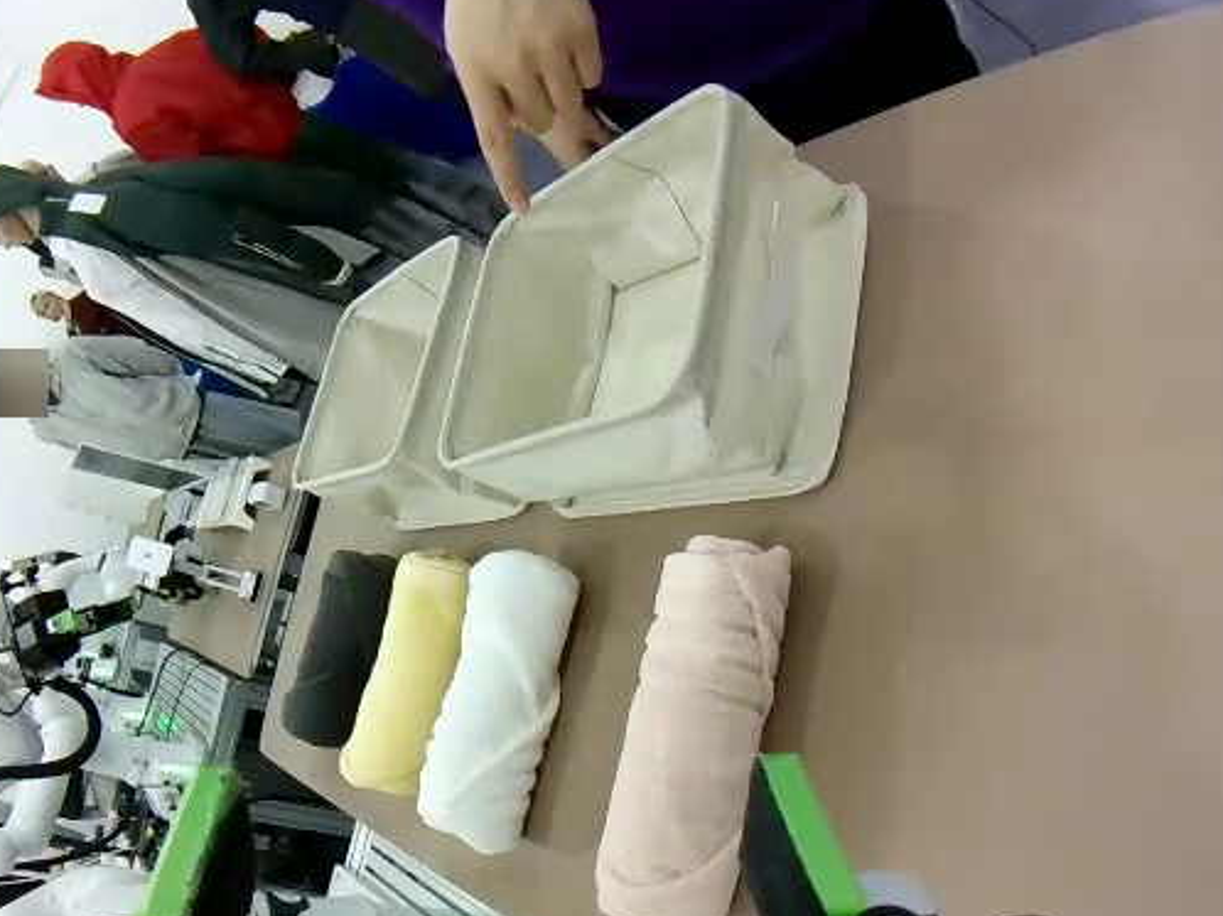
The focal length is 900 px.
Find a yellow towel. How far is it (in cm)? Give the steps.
Position in the image: (384, 755)
Endpoints: (376, 786), (444, 556)
Size in pixels = sqrt((444 - 376)^2 + (786 - 556)^2) = 240 px
Physical size ≈ 20.7 cm
Distance = focal length * physical size / size in pixels = 900 * 20.7 / 240 = 77.6 cm
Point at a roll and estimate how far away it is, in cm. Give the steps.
Position in the image: (504, 693)
Endpoints: (465, 841), (535, 555)
Size in pixels = sqrt((535 - 465)^2 + (841 - 555)^2) = 294 px
Physical size ≈ 20.7 cm
Distance = focal length * physical size / size in pixels = 900 * 20.7 / 294 = 63.4 cm
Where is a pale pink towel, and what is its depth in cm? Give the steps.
Position in the image: (713, 652)
Endpoints: (628, 721), (756, 746)
Size in pixels = sqrt((756 - 628)^2 + (746 - 721)^2) = 130 px
Physical size ≈ 7.0 cm
Distance = focal length * physical size / size in pixels = 900 * 7.0 / 130 = 48.5 cm
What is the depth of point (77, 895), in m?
0.85
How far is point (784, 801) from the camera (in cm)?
11.9
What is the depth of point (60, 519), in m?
4.86
